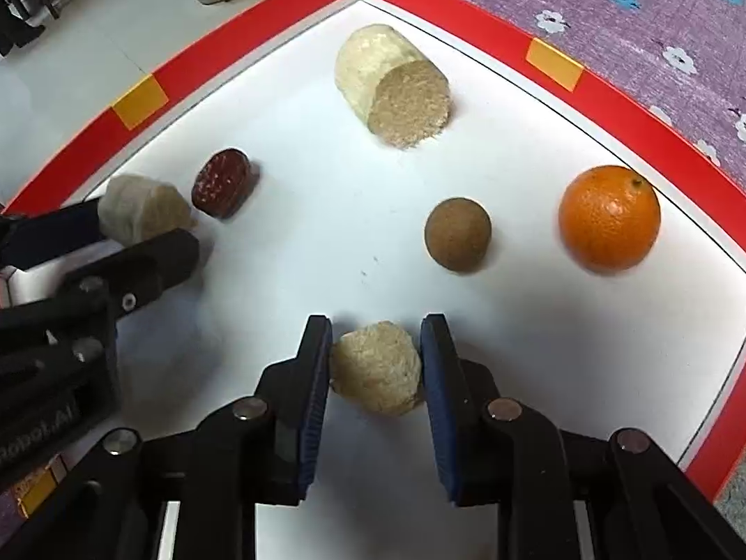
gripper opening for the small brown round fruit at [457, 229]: 2 centimetres.
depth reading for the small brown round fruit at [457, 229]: 12 centimetres.
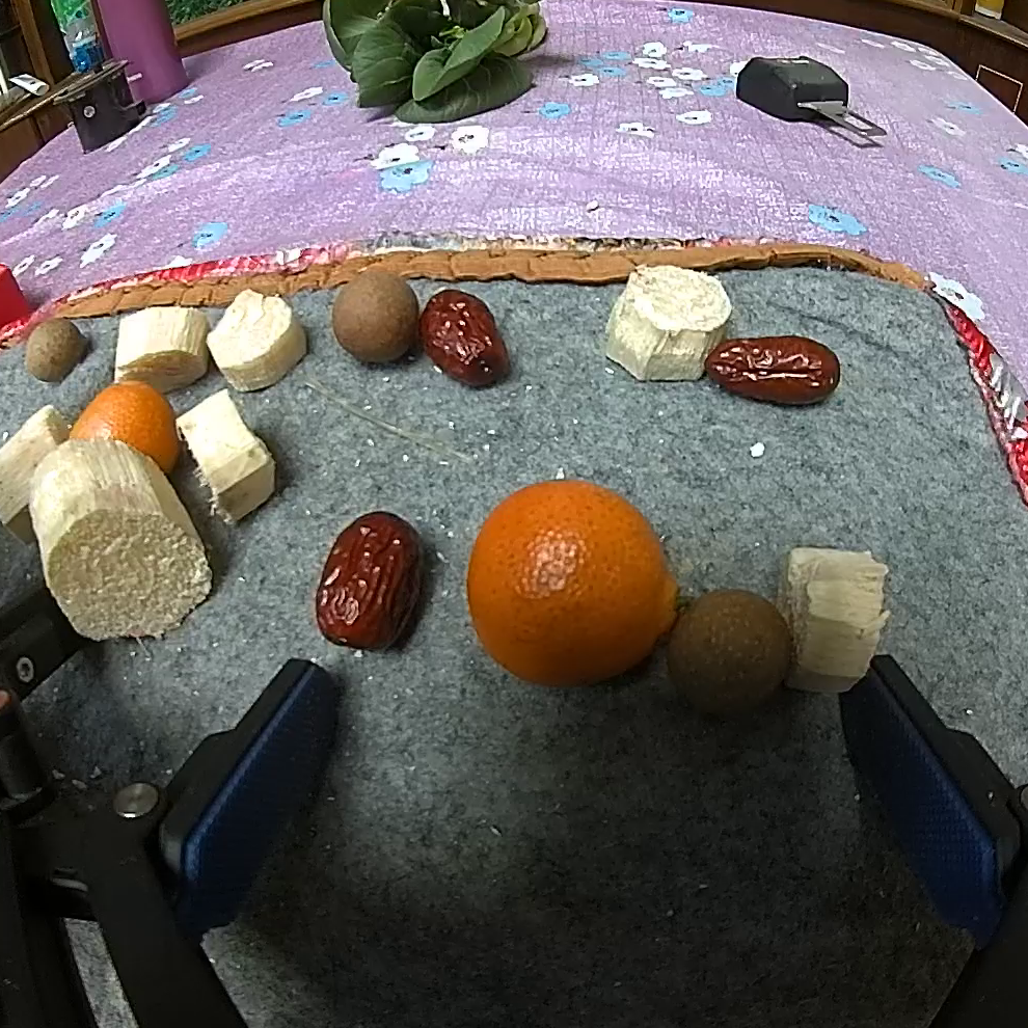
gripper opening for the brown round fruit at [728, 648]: 2 centimetres.
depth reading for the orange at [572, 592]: 9 centimetres.
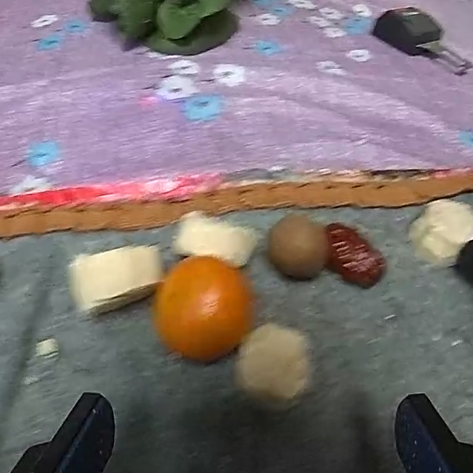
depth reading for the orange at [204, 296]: 14 centimetres.
